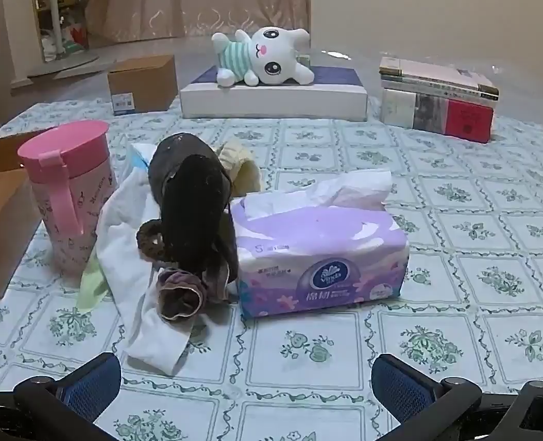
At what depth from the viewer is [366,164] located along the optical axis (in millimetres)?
542

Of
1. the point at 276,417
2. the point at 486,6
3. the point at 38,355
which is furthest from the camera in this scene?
the point at 486,6

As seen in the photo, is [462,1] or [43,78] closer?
[462,1]

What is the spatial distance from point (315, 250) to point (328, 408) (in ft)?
0.37

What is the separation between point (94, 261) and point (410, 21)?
4.976 ft

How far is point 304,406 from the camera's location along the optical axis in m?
0.24

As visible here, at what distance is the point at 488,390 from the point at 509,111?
3.068 feet

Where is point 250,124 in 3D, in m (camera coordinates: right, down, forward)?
(-0.036, -0.175, 0.688)

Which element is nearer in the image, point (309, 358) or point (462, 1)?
point (309, 358)

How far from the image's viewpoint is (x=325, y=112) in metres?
0.70

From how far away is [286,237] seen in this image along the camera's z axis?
0.921 ft

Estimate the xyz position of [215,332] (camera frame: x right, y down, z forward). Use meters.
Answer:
(-0.044, 0.088, 0.292)

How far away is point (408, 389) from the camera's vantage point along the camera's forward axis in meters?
0.10

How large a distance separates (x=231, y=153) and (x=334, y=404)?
23.8 centimetres

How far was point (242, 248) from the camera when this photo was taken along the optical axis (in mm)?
276

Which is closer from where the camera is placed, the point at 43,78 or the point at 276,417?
the point at 276,417

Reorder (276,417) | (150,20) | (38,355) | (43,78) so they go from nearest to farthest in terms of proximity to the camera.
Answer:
1. (276,417)
2. (38,355)
3. (43,78)
4. (150,20)

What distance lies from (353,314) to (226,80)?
540mm

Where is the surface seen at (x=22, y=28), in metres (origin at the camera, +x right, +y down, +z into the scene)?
(-1.261, -1.060, 1.530)

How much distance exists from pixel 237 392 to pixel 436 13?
1.61 metres

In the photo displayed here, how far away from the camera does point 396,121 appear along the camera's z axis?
2.289 feet

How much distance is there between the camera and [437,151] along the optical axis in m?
0.59

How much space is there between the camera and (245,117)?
720 mm
